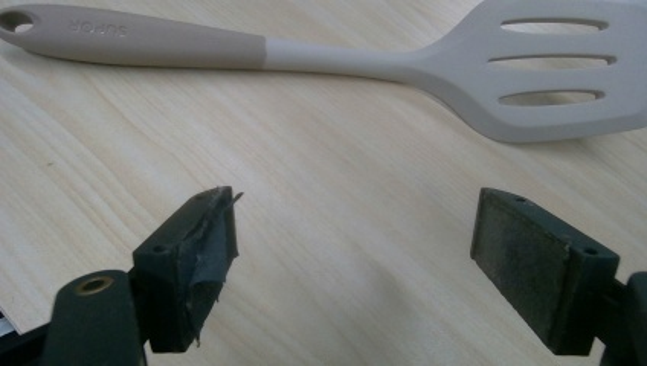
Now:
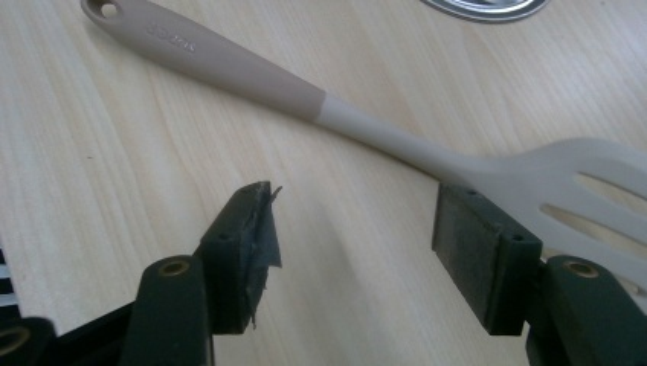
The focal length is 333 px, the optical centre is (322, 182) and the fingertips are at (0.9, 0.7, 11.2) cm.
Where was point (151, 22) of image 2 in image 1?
[72, 20]
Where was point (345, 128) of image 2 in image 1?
[294, 63]
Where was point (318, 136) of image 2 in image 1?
[272, 81]
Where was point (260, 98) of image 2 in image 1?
[205, 61]
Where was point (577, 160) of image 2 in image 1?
[493, 17]
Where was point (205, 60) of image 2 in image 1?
[138, 41]
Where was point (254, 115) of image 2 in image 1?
[205, 81]
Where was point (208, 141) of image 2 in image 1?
[169, 114]
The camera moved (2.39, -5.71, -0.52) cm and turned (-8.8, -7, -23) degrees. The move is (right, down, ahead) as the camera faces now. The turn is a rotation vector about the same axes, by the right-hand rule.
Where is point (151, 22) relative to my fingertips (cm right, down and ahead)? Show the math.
In image 1: (72, 20)
Lens distortion: small
With the camera's turn undone = (72, 20) rotated by (8.8, 7, 23) degrees = (200, -117)
Disparity in y = -117 - 22 = -139 px
Pixels from centre = -117 - 182 = -299 px
Depth = (focal length × move down - pixels from centre × move ahead) / disparity = (333 × (-5.71) - (-299) × (-0.52)) / (-139) = (-1901.43 - 155.48) / (-139) = -2056.91 / (-139) = 14.8 cm
Right of the camera = (x - centre x) × depth / focal length = (151 - 322) × 14.8 / 333 = -7.6 cm
Down from the camera = (y - centre y) × depth / focal length = (22 - 182) × 14.8 / 333 = -7.1 cm
From the fingertips = (right, down, depth) - fingertips = (-7.6, -7.1, 14.8) - (0.9, 0.7, 11.2) = (-8.5, -7.8, 3.6) cm
Between the fingers? no
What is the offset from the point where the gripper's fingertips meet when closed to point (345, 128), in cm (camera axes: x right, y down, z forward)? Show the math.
In image 1: (294, 63)
Lens distortion: small
With the camera's turn undone = (294, 63) rotated by (8.8, 7, 23) degrees = (396, 9)
Disparity in y = 9 - 128 = -119 px
Pixels from centre = 9 - 182 = -173 px
Depth = (focal length × move down - pixels from centre × move ahead) / disparity = (333 × (-5.71) - (-173) × (-0.52)) / (-119) = (-1901.43 - 89.96) / (-119) = -1991.39 / (-119) = 16.7 cm
Right of the camera = (x - centre x) × depth / focal length = (345 - 322) × 16.7 / 333 = 1.2 cm
Down from the camera = (y - centre y) × depth / focal length = (128 - 182) × 16.7 / 333 = -2.7 cm
From the fingertips = (right, down, depth) - fingertips = (1.2, -2.7, 16.7) - (0.9, 0.7, 11.2) = (0.3, -3.4, 5.5) cm
Between the fingers? no
